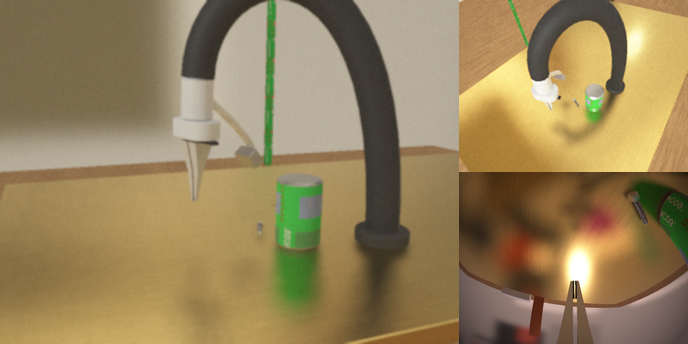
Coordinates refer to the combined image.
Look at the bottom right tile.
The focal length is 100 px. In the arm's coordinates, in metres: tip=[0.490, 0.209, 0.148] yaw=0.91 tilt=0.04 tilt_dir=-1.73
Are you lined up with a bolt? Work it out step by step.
Bolt: pixel (635, 198)
Spot straight below the gripper: (575, 250)
Offset right in the image ~ 0.064 m
Offset up in the image ~ 0.094 m
Image right, in the arm's axes = (cos(yaw), sin(yaw)) = (cos(0.91), sin(0.91)) = (0.614, 0.790)
Image up, in the arm's axes = (-sin(yaw), cos(yaw)) = (-0.790, 0.614)
Move = offset right * image right + offset up * image up = 0.064 * (0.614, 0.790) + 0.094 * (-0.790, 0.614) = (-0.035, 0.108) m
New position = tip + move = (0.490, 0.209) + (-0.035, 0.108) = (0.455, 0.317) m
Distance to move = sqrt((-0.035)**2 + 0.108**2) = 0.114 m
Lined up (within 0.02 m)? 0.114 >= 0.02, so no
